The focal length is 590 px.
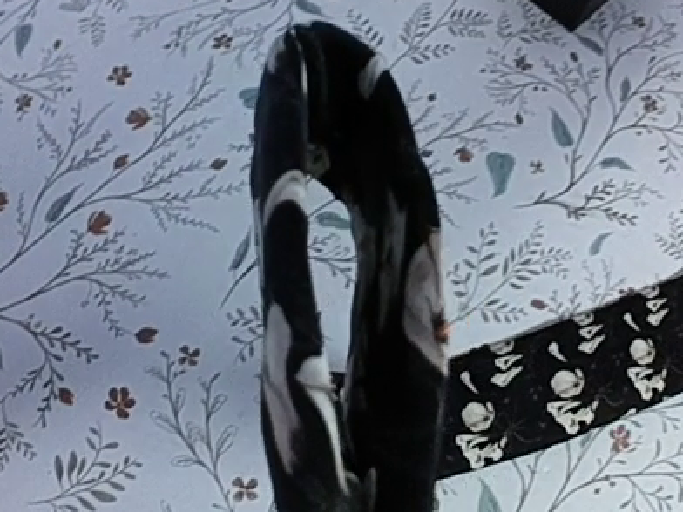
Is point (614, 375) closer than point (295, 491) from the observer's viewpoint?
No

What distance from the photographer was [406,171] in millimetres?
83

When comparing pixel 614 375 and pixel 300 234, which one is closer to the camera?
pixel 300 234

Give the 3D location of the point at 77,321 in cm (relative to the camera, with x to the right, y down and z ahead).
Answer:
(-14.7, 3.8, 30.9)

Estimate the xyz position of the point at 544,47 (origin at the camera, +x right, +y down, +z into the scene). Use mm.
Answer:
(152, -155, 408)

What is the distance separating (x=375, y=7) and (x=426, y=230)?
372 millimetres

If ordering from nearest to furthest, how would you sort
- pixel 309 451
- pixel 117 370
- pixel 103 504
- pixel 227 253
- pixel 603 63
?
1. pixel 309 451
2. pixel 103 504
3. pixel 117 370
4. pixel 227 253
5. pixel 603 63

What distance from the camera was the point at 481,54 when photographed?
1.309ft

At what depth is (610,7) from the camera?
433 mm

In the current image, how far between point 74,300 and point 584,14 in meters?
0.40

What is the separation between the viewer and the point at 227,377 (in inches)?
12.06

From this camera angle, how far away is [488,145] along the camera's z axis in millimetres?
370

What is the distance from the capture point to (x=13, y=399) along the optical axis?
11.40 inches

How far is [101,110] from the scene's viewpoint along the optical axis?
358 mm

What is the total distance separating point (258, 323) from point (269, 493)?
91 mm

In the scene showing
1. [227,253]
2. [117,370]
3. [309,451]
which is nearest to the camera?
[309,451]

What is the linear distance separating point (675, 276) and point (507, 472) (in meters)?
0.17

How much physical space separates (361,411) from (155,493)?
247 millimetres

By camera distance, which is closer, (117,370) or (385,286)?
(385,286)

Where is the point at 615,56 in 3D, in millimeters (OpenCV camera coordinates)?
(215, -154, 412)

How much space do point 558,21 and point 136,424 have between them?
1.334 feet

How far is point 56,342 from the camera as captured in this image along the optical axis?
304mm

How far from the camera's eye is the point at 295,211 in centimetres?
7.1
